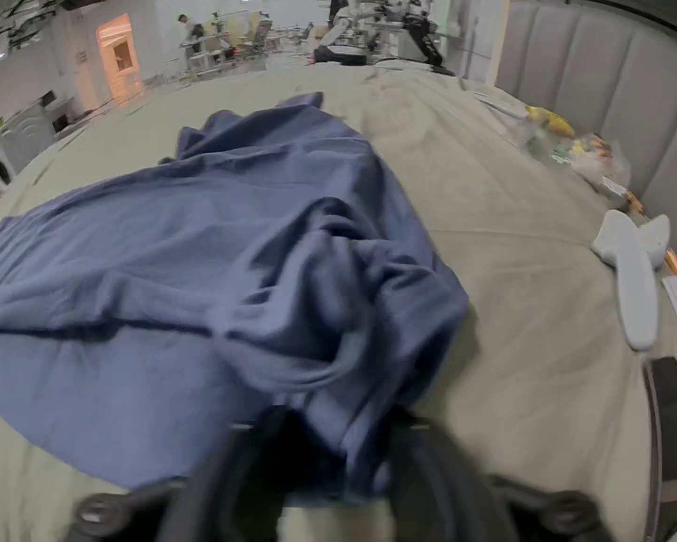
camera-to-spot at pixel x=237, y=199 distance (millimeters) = 184
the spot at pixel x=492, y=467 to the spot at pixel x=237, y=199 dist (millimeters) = 224
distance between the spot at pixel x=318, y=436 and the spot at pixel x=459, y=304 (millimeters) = 86
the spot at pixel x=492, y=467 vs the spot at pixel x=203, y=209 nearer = spot at pixel x=492, y=467
